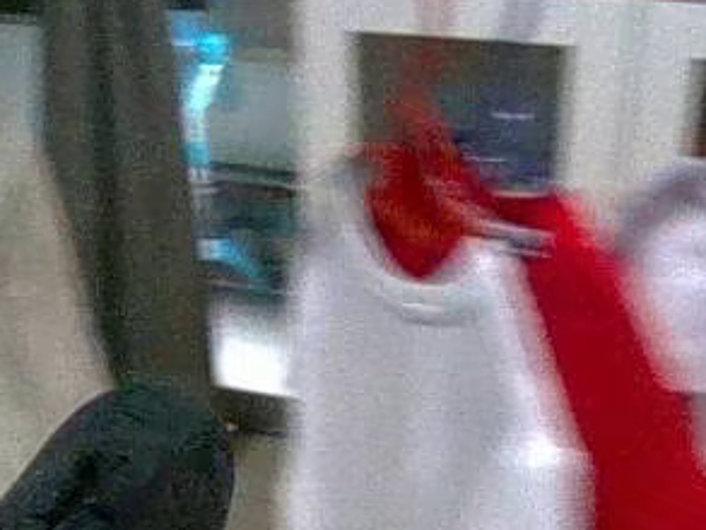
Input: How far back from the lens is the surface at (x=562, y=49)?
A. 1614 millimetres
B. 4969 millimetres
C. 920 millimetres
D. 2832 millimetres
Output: C
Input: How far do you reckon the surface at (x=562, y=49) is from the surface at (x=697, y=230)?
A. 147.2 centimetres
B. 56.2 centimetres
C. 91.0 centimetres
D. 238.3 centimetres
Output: B
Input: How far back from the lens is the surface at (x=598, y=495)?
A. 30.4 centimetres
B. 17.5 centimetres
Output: A
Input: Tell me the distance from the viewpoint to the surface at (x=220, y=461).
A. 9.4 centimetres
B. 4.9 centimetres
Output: A
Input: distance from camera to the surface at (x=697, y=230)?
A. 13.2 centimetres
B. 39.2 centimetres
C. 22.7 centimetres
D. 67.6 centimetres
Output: B
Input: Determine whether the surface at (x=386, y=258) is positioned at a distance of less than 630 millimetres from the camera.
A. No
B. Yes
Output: B
